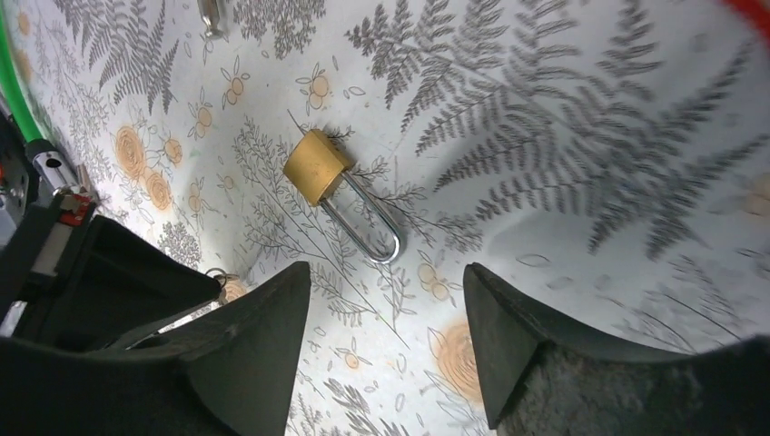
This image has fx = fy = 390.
lateral correction for the brass padlock seen at (316, 167): Left.
the brass padlock seen at (316, 167) forward separation from fingertips along the tool axis: 6.2 cm.
